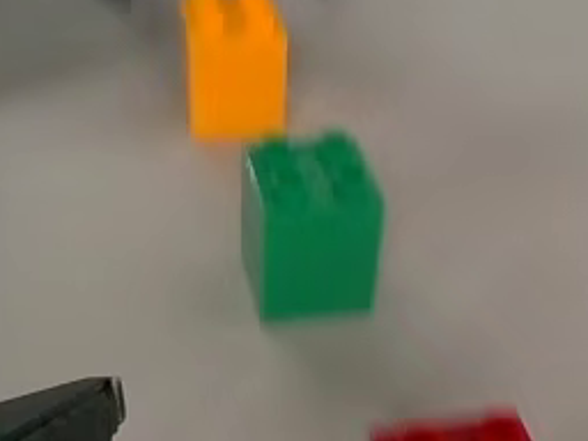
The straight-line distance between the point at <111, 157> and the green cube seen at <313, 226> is 0.10 m.
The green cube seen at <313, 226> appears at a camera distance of 0.23 m.
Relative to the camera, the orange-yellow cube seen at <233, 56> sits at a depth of 0.30 m.
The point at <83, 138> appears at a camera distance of 0.31 m.
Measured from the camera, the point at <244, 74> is 0.30 m away.
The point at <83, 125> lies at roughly 0.32 m from the camera.
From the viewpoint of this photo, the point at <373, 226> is 0.23 m away.
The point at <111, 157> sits 0.30 m from the camera.
